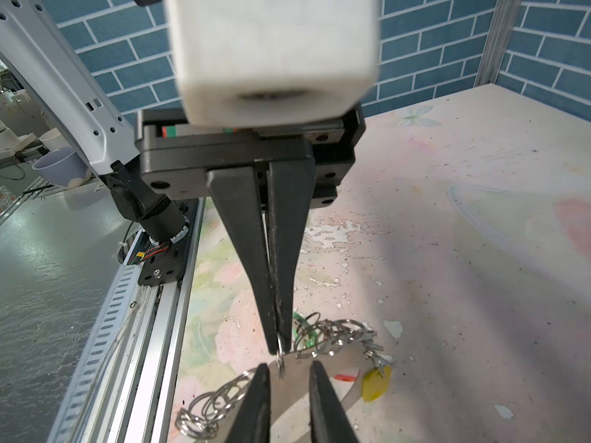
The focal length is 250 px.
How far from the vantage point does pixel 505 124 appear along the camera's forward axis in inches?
19.89

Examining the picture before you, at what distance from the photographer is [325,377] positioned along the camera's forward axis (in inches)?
3.06

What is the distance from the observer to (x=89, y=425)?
0.251 meters

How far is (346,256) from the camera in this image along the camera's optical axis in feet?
1.152

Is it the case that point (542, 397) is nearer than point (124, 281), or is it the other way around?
point (542, 397)

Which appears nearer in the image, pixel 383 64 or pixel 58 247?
pixel 58 247

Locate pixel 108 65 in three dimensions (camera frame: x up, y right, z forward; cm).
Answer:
(31.7, -40.7, 53.9)

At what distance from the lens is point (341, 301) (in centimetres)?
30.4

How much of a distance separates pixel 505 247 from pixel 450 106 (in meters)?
0.399

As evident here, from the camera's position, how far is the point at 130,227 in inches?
19.01

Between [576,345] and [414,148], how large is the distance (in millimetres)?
361

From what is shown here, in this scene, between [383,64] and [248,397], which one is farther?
[383,64]

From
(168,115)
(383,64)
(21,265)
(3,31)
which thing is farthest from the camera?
(383,64)

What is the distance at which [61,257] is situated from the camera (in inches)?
18.09

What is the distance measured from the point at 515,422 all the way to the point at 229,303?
11.81 inches

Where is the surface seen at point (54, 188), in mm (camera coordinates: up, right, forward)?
(85, -677, 677)

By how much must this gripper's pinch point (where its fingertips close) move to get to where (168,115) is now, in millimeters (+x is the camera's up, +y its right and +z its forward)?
(93, -45, 6)

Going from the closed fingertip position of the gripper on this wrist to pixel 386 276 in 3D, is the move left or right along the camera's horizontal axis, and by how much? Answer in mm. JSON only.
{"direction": "right", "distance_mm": 119}

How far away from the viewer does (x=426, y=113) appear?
23.34 inches

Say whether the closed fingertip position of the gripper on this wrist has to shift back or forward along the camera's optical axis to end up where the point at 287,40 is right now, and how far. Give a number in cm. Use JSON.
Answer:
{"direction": "back", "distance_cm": 4.7}

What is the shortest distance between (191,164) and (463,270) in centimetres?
33.1

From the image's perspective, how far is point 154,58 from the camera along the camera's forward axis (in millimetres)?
547

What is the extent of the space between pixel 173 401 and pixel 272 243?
0.846 feet

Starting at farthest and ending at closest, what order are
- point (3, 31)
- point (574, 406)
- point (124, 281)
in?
point (124, 281), point (3, 31), point (574, 406)

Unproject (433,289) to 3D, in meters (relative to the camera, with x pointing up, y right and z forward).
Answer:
(-0.075, 0.160, 0.296)

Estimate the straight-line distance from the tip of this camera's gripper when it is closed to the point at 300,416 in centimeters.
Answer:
18.0

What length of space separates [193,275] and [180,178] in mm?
317
